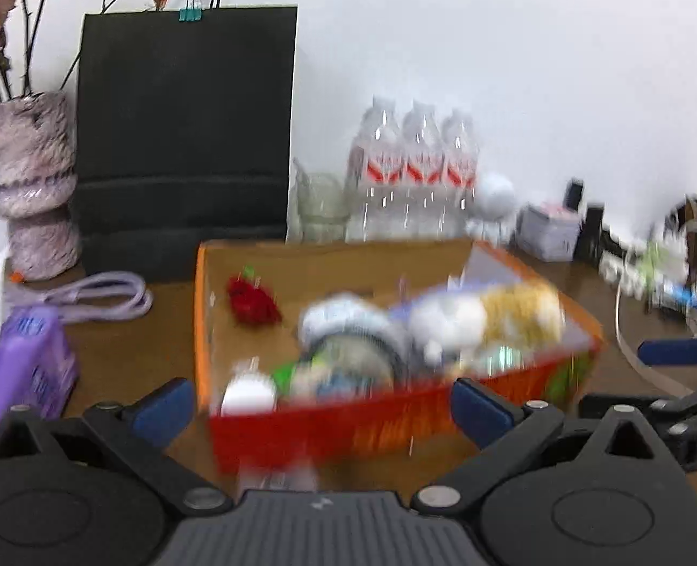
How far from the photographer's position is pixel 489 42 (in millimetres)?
532

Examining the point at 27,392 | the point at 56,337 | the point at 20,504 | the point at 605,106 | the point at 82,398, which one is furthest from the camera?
the point at 605,106

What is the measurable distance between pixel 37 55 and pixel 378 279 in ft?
1.853

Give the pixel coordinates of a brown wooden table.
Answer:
(136, 346)

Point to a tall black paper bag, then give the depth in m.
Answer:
[185,136], 0.397 m

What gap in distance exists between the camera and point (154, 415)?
10.3 cm

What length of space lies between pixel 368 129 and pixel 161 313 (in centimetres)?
36.2

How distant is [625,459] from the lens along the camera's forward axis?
6.1 cm

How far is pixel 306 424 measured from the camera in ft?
0.720

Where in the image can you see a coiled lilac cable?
(105,292)

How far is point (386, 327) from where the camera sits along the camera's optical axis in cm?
33.9

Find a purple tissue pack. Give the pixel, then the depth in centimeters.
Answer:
[10,368], 18.7 centimeters

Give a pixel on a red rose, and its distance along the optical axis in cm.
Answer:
(251,301), 36.3 cm

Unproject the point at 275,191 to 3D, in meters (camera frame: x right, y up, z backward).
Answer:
(-0.083, 0.106, -0.451)

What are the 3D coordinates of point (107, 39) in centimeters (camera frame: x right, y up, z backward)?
(-25.7, 26.7, -32.0)

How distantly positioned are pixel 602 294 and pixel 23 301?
0.808 meters

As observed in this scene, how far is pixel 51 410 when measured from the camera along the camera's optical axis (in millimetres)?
226

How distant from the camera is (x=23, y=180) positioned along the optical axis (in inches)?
13.54

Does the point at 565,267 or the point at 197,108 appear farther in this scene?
the point at 565,267

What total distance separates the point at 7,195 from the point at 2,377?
298 mm

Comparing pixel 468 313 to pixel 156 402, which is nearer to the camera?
pixel 156 402

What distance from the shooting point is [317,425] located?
0.223 meters
